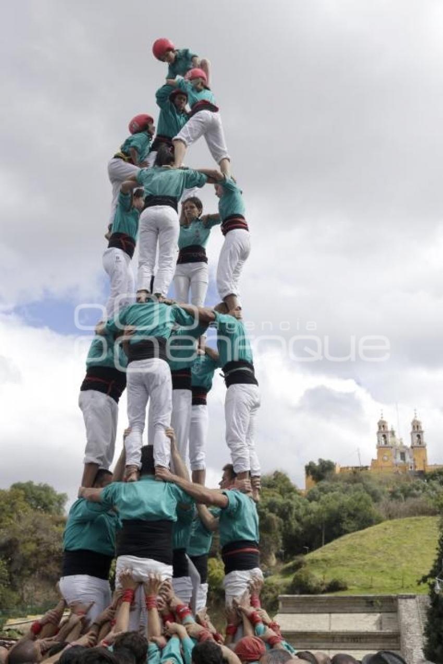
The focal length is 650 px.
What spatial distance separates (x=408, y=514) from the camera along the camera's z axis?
38.4m

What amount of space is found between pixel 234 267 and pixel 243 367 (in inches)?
75.8

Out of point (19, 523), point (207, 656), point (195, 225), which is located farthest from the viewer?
point (19, 523)

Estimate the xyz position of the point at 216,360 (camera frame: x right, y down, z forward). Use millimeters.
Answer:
(-80, 421, 9547)

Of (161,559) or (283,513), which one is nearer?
(161,559)

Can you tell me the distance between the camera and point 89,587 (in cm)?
766

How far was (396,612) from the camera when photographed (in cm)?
2003

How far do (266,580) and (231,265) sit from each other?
20730 mm

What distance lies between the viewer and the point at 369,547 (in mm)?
28031

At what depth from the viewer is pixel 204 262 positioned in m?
10.9

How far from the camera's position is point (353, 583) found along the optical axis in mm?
24312

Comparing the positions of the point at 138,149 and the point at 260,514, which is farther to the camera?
the point at 260,514

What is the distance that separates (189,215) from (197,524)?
4917mm

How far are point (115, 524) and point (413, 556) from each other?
22.2m

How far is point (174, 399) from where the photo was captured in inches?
352

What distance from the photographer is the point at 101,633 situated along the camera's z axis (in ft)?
21.8

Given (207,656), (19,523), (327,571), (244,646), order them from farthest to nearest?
1. (19,523)
2. (327,571)
3. (244,646)
4. (207,656)

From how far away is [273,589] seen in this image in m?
25.0

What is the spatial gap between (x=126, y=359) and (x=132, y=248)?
7.99 feet

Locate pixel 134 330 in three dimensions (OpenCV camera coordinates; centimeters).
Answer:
(-108, -2, 802)

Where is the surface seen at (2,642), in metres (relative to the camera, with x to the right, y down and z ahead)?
(-3.95, 5.61, 11.73)

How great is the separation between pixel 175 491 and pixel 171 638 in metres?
1.93

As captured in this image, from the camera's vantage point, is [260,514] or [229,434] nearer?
[229,434]
